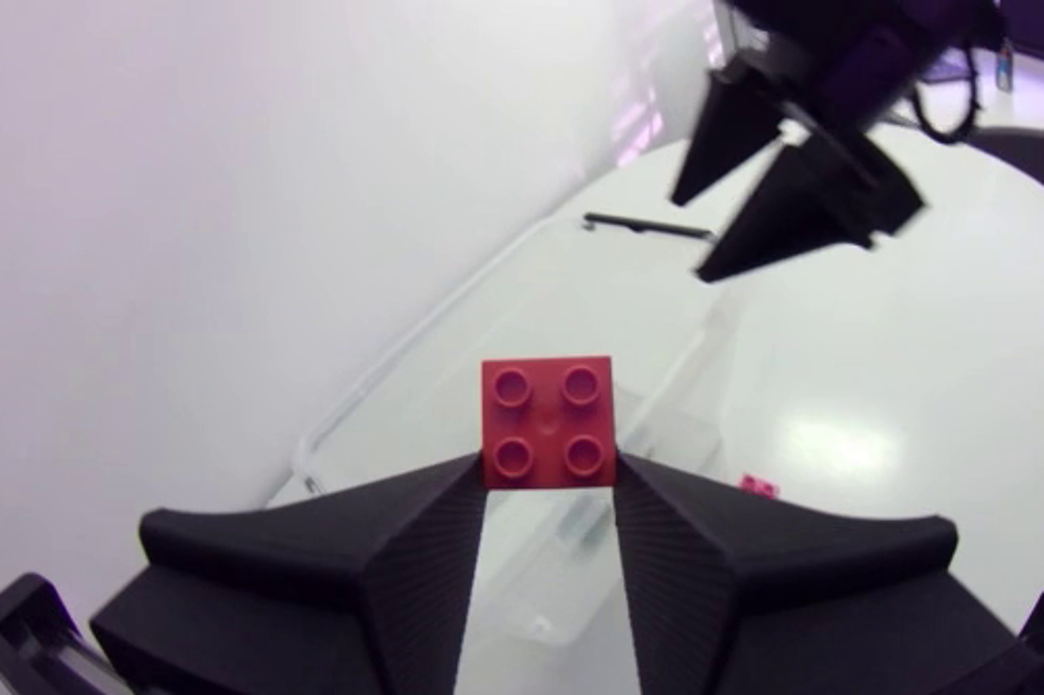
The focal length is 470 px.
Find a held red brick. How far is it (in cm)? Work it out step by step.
Pixel: (550, 423)
Edges: (480, 425), (613, 421)
Apparent span = sqrt((613 - 480)**2 + (425 - 421)**2) = 133 px
Actual span ~ 2.9 cm
Depth = focal length * actual span / apparent span = 470 * 2.9 / 133 = 10.2 cm
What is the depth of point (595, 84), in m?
0.82
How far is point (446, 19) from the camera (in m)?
0.54
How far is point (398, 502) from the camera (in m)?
0.06
